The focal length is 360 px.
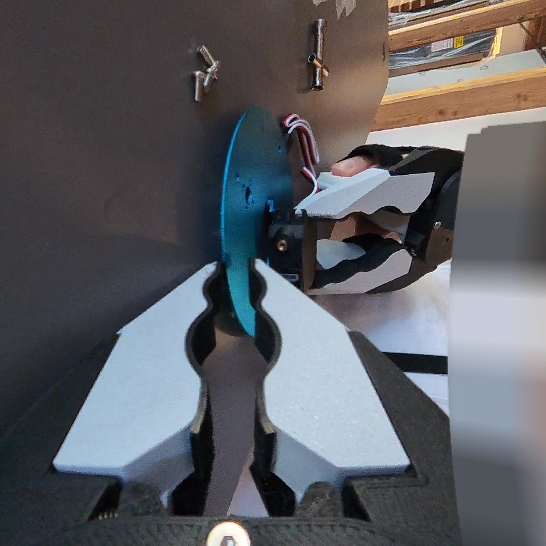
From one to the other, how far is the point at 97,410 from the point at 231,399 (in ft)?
0.381

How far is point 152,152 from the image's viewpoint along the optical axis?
121mm

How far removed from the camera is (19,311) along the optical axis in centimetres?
7.8

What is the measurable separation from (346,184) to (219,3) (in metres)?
0.109

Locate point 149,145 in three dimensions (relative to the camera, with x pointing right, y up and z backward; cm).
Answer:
(-4.1, 4.2, -11.8)

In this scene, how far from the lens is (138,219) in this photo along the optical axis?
114 millimetres

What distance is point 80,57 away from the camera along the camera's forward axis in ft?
0.307

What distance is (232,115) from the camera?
0.172 metres

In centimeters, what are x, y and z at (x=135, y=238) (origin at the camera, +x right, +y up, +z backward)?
(-4.5, 1.1, -11.3)

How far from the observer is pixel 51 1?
0.086 m

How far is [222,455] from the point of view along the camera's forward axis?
0.172 m

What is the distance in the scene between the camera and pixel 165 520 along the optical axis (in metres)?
0.049

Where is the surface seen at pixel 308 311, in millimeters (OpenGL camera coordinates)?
(10, -12, -104)

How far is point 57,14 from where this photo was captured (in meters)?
0.087
